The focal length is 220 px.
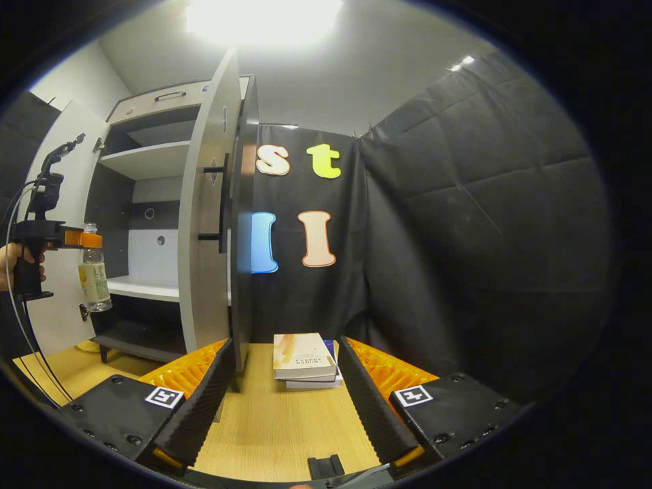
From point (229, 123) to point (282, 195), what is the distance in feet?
2.225

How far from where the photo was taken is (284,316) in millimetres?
974

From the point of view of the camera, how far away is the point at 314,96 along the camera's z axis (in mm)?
1311

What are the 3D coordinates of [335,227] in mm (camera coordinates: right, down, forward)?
(53, -97, 1120)

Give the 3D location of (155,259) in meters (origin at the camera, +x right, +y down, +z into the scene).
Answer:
(-0.664, 0.067, 0.652)

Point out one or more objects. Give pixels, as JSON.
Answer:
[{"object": "wooden table", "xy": [271, 421]}, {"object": "bottle", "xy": [94, 278]}]

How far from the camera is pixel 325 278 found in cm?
106.6

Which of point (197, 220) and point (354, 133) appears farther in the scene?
point (354, 133)

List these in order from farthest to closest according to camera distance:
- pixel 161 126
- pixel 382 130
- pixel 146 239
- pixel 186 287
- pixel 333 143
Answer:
1. pixel 333 143
2. pixel 382 130
3. pixel 146 239
4. pixel 161 126
5. pixel 186 287

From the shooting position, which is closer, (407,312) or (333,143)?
(407,312)

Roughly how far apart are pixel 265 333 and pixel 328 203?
816 mm

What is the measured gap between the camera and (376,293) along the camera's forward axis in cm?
104.6

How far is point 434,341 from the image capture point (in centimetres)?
71.6

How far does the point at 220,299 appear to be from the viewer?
36.5cm

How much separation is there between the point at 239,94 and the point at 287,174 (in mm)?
668

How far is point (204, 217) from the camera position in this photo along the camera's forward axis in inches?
10.14

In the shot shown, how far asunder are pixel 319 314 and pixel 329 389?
525mm

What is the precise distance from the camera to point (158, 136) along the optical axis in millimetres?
556
